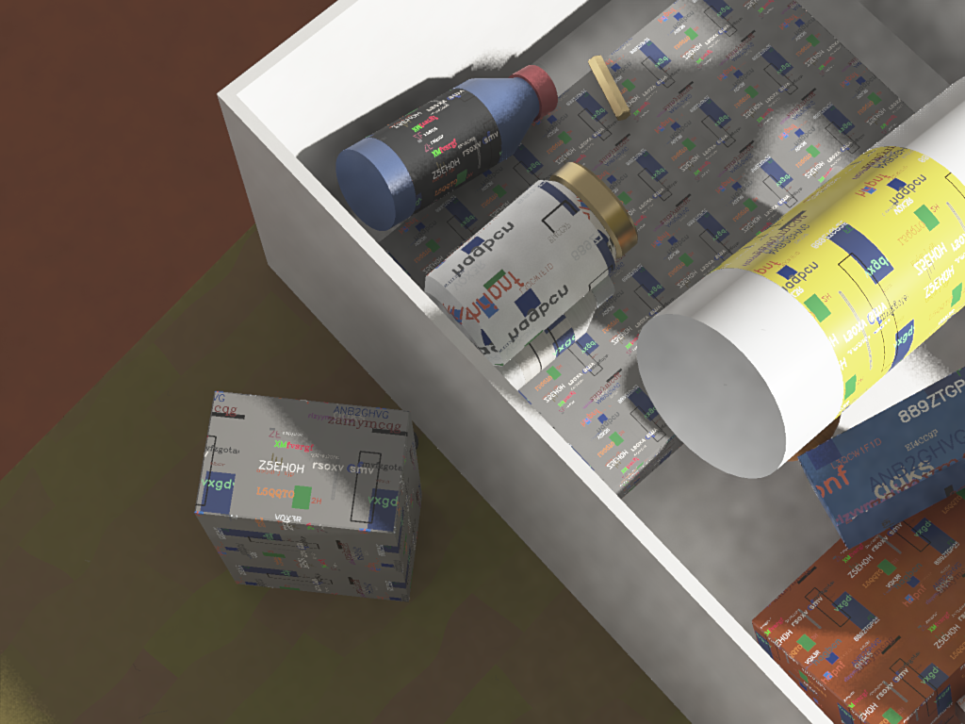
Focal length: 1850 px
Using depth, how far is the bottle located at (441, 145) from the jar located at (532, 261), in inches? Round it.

4 inches

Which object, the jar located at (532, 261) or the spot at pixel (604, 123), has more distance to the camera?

the spot at pixel (604, 123)

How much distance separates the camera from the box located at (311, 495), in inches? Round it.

36 inches

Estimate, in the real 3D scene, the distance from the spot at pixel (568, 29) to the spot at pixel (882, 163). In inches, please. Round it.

13 inches

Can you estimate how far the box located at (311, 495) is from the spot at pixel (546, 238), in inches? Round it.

7 inches

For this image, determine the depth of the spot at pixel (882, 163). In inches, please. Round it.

34 inches

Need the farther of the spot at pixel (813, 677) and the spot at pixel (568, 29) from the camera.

the spot at pixel (568, 29)

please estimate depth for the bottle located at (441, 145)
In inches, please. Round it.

40 inches

